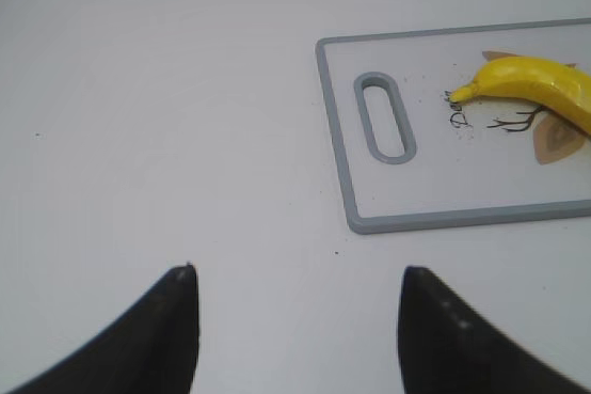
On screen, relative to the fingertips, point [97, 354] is lower.
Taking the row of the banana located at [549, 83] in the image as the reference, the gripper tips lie below it.
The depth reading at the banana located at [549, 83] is 0.44 metres.
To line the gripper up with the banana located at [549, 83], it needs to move 0.21 metres right.
